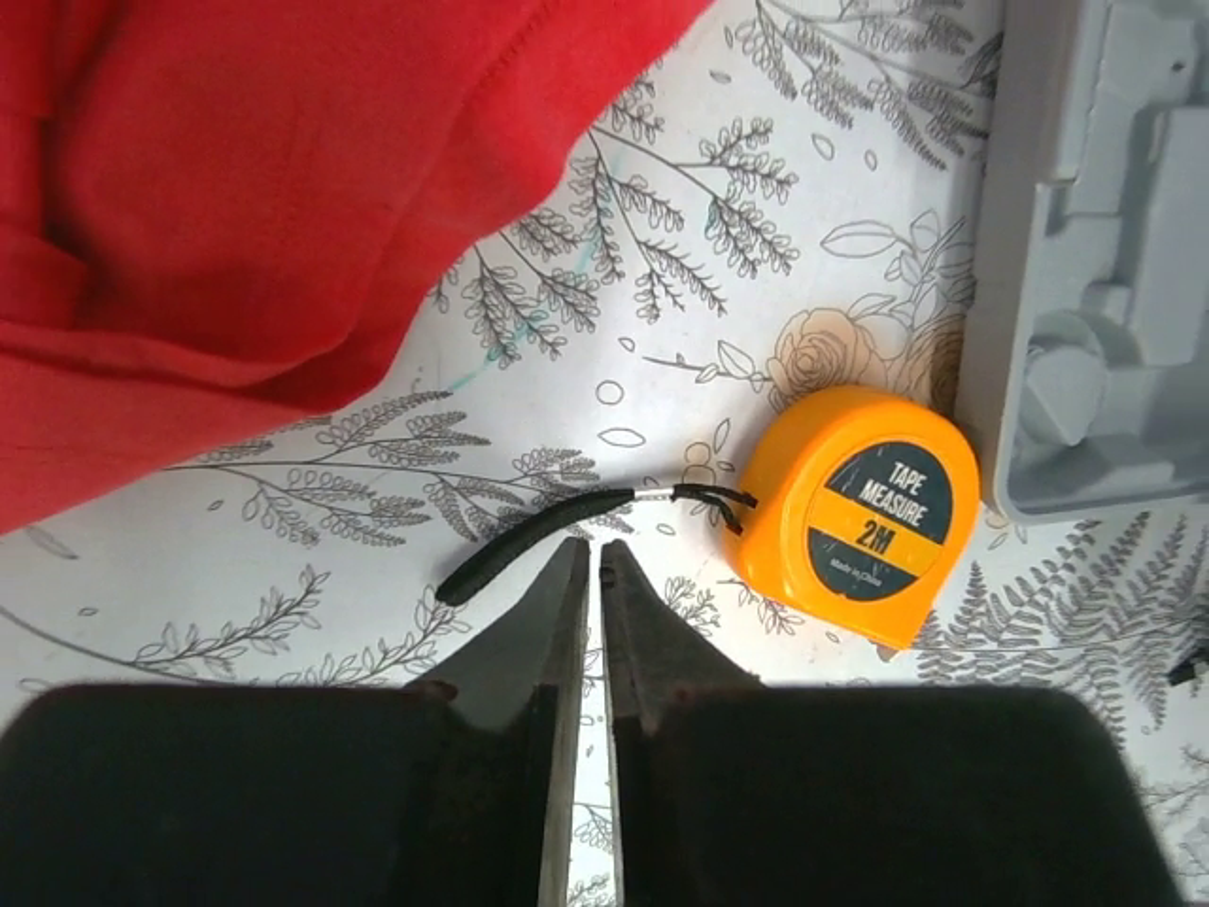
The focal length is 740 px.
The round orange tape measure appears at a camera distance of one hundred seventy-one millimetres.
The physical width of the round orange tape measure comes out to sixty millimetres.
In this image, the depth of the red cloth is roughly one hundred seventeen millimetres.
